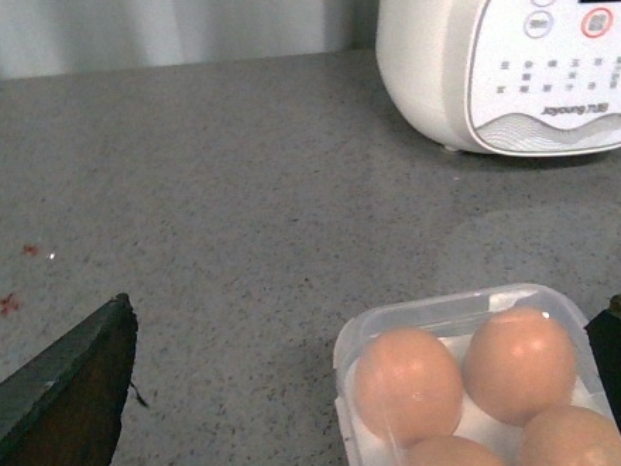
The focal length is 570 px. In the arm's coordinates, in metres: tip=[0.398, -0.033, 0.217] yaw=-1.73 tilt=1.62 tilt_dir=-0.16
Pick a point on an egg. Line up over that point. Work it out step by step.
Egg: at (520, 357)
Where the gripper would land: below the image
Offset right in the image ≈ 0.063 m
Offset up in the image ≈ 0.073 m
Image right, in the arm's axes = (cos(yaw), sin(yaw)) = (cos(-1.73), sin(-1.73)) = (-0.159, -0.987)
Image up, in the arm's axes = (-sin(yaw), cos(yaw)) = (0.987, -0.159)
Move = offset right × image right + offset up × image up = 0.063 × (-0.159, -0.987) + 0.073 × (0.987, -0.159) = (0.062, -0.074) m
New position = tip + move = (0.398, -0.033) + (0.062, -0.074) = (0.460, -0.107) m
Distance to move = √(0.062² + (-0.074)²) = 0.097 m
Already lined up (within 0.02 m)? 0.097 ≥ 0.02, so no
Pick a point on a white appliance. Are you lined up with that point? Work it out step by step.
White appliance: at (542, 16)
Where the gripper would land: below the image
Offset right in the image ≈ 0.132 m
Offset up in the image ≈ 0.272 m
Image right, in the arm's axes = (cos(yaw), sin(yaw)) = (cos(-1.73), sin(-1.73)) = (-0.159, -0.987)
Image up, in the arm's axes = (-sin(yaw), cos(yaw)) = (0.987, -0.159)
Move = offset right × image right + offset up × image up = 0.132 × (-0.159, -0.987) + 0.272 × (0.987, -0.159) = (0.247, -0.174) m
New position = tip + move = (0.398, -0.033) + (0.247, -0.174) = (0.645, -0.207) m
Distance to move = √(0.247² + (-0.174)²) = 0.302 m
Lined up (within 0.02 m)? 0.302 ≥ 0.02, so no
